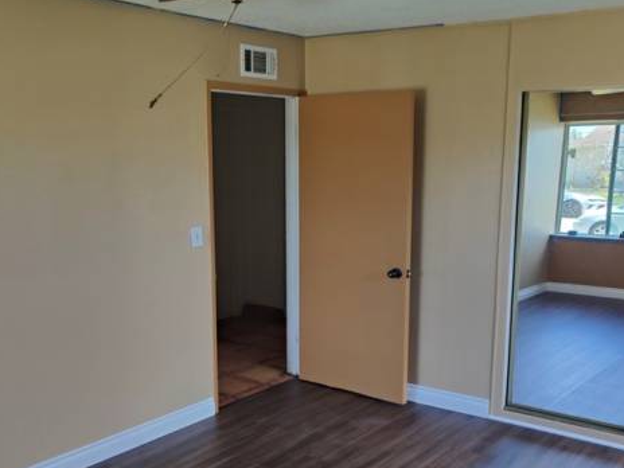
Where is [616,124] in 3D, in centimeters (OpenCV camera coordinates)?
(200, -72, 397)

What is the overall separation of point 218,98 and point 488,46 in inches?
118

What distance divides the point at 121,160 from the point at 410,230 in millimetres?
1837

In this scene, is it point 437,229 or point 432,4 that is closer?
point 432,4

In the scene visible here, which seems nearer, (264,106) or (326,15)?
(326,15)

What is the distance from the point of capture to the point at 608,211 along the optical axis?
439 centimetres

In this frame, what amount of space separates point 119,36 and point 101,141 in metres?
0.56

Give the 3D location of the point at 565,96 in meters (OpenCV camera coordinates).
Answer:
(1.64, -0.89, 3.91)

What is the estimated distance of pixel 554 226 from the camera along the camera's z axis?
14.5 feet

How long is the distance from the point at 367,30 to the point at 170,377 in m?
2.54

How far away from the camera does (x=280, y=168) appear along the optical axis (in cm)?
574

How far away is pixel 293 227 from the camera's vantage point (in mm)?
4367

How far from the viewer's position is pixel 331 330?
4.25 m

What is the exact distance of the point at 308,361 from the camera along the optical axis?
4.40 meters

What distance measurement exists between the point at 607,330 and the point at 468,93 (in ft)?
7.43

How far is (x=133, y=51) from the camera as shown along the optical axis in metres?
3.19

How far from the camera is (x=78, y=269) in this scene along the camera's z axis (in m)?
3.02

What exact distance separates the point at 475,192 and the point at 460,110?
0.52m

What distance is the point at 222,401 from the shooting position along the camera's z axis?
4.04 meters

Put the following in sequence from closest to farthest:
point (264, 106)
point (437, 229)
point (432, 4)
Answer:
point (432, 4)
point (437, 229)
point (264, 106)

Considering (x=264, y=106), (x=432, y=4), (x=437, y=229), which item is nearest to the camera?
(x=432, y=4)

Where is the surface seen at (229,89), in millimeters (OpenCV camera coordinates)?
(-525, -913, 3746)

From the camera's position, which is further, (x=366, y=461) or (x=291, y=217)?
(x=291, y=217)
